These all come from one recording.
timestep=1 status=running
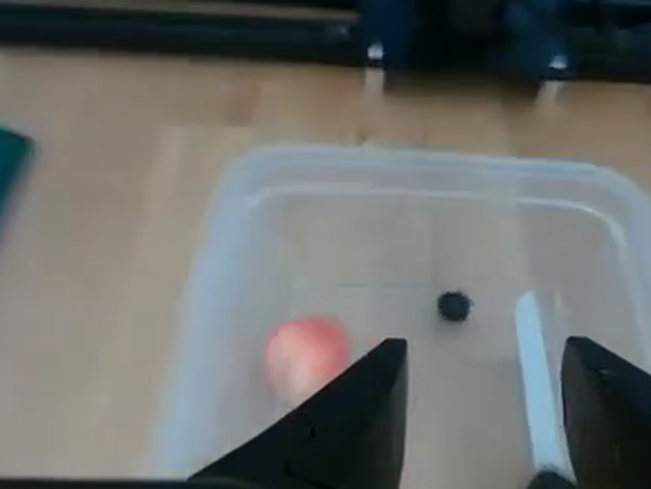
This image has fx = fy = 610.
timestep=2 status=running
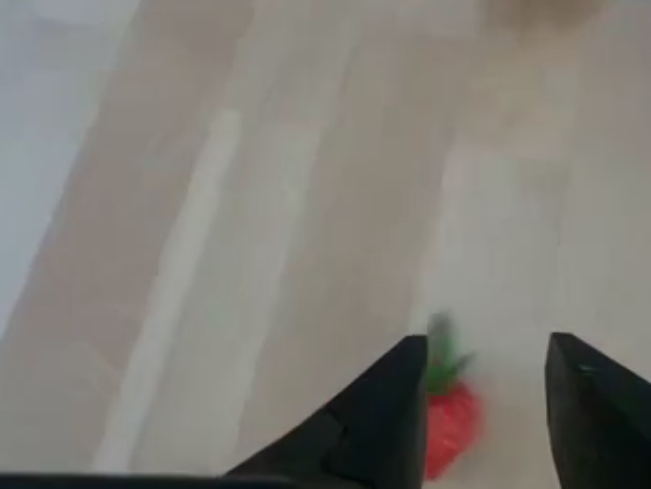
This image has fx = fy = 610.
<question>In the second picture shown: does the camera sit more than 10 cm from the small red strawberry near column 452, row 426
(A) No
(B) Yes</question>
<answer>B</answer>
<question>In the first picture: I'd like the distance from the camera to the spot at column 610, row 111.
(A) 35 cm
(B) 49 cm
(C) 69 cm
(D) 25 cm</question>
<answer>A</answer>
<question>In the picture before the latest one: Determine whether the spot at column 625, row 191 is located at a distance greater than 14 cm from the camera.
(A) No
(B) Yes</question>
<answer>B</answer>
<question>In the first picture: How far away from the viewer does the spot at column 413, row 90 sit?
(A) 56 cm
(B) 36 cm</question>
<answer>B</answer>
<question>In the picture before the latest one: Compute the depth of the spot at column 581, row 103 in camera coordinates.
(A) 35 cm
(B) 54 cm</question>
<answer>A</answer>
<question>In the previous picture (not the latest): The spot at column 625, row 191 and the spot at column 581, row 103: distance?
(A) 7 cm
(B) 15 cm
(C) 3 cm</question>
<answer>B</answer>
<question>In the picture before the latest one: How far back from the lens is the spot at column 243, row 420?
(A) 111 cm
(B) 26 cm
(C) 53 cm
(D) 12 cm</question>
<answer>B</answer>
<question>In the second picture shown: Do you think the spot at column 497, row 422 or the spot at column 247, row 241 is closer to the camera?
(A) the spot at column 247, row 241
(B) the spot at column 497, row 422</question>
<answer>B</answer>
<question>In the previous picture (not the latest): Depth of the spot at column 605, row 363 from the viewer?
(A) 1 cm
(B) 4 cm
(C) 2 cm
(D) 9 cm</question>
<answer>D</answer>
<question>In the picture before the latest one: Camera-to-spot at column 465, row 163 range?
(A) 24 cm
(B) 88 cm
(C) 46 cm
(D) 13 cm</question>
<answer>A</answer>
